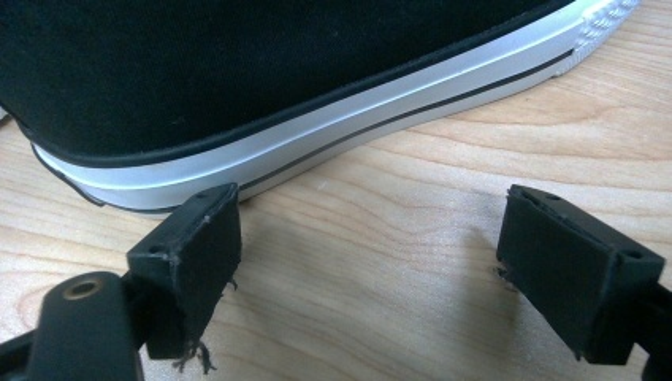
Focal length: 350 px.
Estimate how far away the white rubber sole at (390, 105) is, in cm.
11.3
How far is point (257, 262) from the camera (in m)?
0.101
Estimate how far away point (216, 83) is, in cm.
7.6
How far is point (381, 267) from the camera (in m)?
0.101
